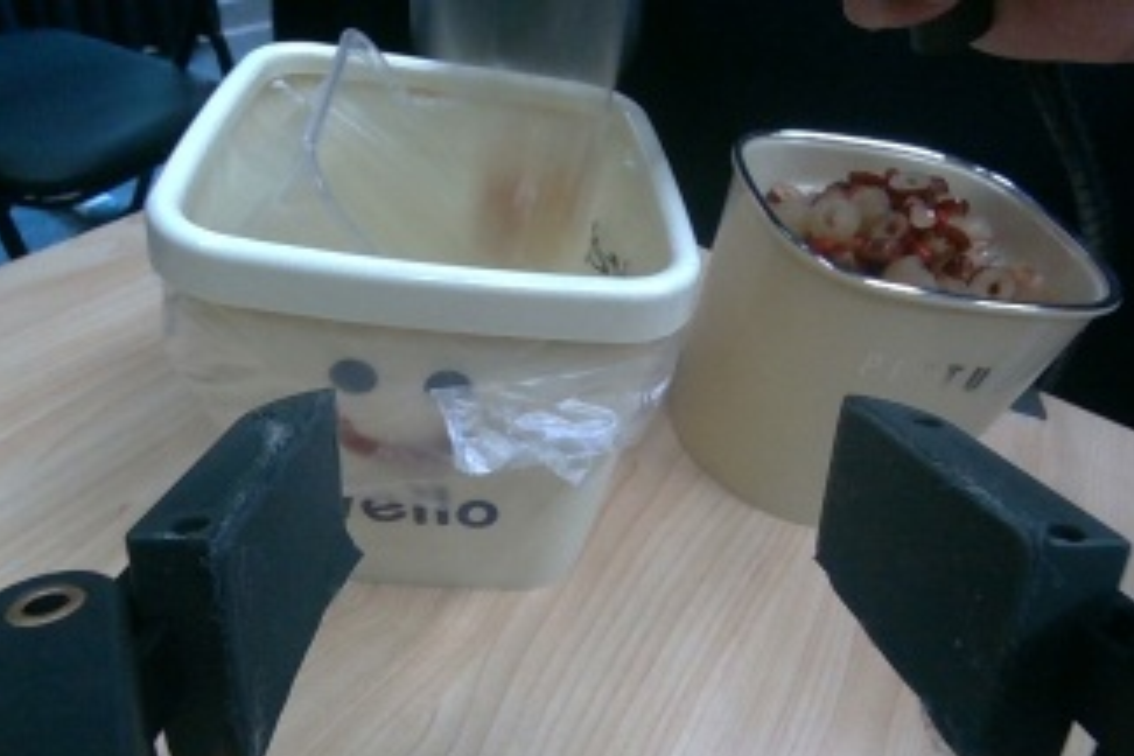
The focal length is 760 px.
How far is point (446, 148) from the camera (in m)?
0.32
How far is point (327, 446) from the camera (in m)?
0.10
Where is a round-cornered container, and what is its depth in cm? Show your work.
Position in the image: (495, 365)
Endpoints: (167, 283), (671, 368)
Apparent size = sqrt((671 - 167)^2 + (368 - 283)^2) = 511 px
Real size: about 14.4 cm
Depth = focal length * real size / apparent size = 760 * 14.4 / 511 = 21.4 cm
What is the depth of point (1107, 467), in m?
0.41
